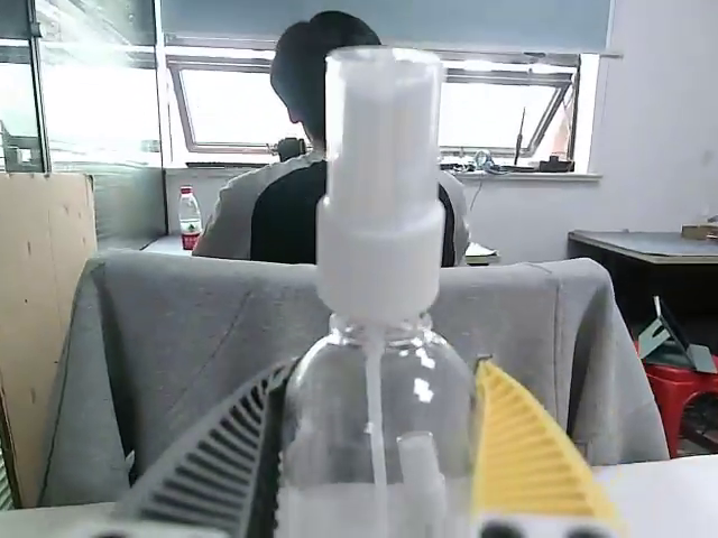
The z-distance from the camera to point (623, 406) is 455 mm.
Between point (399, 490) and point (85, 205), the one lying at greater depth is point (85, 205).
Comparing point (147, 428) and point (700, 441), the more distant object is point (700, 441).
Point (539, 89) is at a depth of 2136 mm.
The photo places point (35, 187) at a depth of 836 mm.
The actual distance between point (85, 205) and point (539, 89) is close to 1834 mm.
